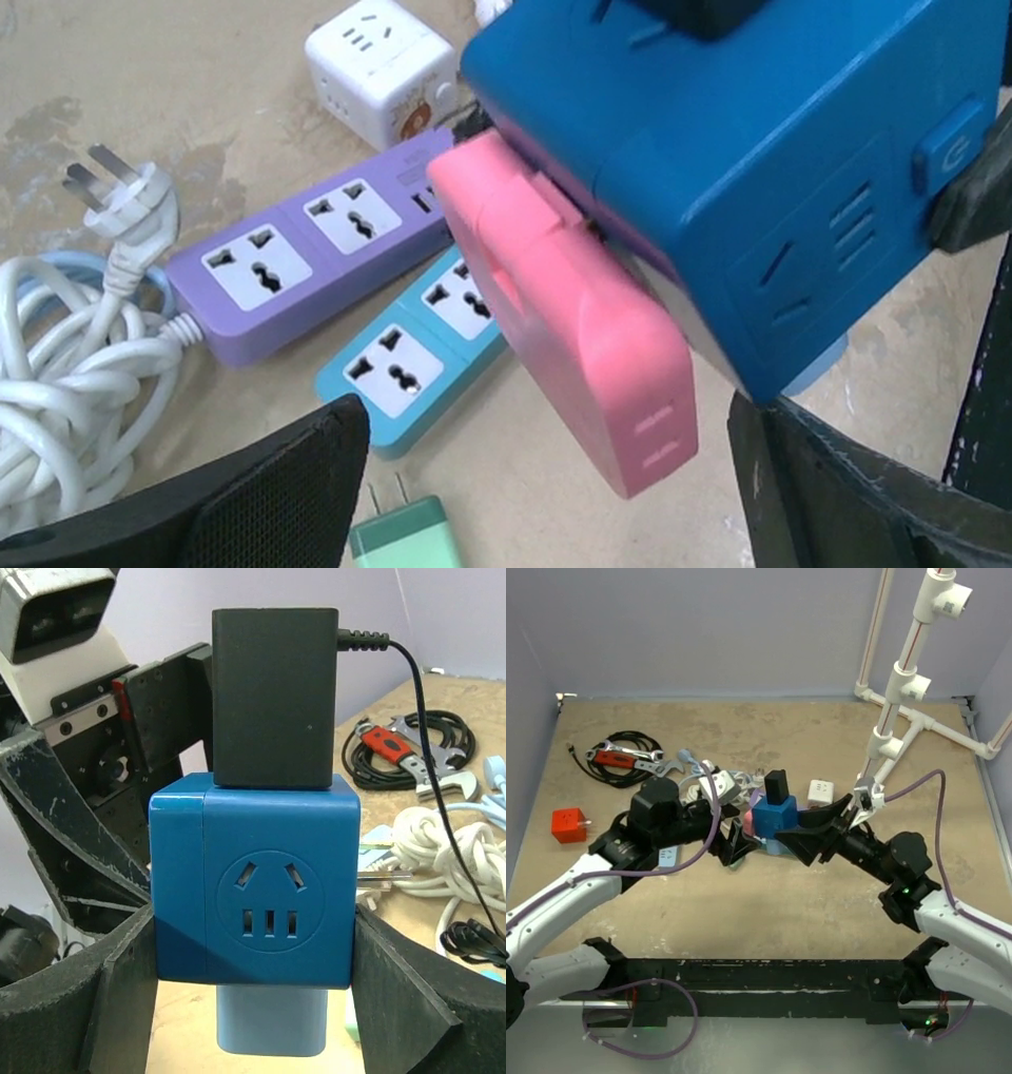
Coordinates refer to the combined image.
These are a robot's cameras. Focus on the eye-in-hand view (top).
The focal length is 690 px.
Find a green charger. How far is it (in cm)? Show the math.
Position in the image: (408, 560)
Edges: (357, 565), (451, 534)
Size in the image = sqrt((451 - 357)^2 + (565 - 534)^2) = 99 px
Physical size: about 4.0 cm
Depth = focal length * physical size / size in the image = 690 * 4.0 / 99 = 27.9 cm
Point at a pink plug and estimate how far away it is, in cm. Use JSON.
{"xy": [578, 316], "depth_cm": 9.7}
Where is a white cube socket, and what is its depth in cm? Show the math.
Position in the image: (378, 58)
Edges: (327, 109), (438, 34)
Size in the image = sqrt((438 - 327)^2 + (109 - 34)^2) = 134 px
Physical size: about 7.4 cm
Depth = focal length * physical size / size in the image = 690 * 7.4 / 134 = 38.1 cm
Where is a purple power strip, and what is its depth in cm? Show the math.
Position in the image: (291, 258)
Edges: (301, 192), (356, 301)
Size in the image = sqrt((356 - 301)^2 + (301 - 192)^2) = 122 px
Physical size: about 5.7 cm
Depth = focal length * physical size / size in the image = 690 * 5.7 / 122 = 32.2 cm
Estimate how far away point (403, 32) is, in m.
0.359
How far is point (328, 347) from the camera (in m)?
0.344
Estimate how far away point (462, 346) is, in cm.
32.4
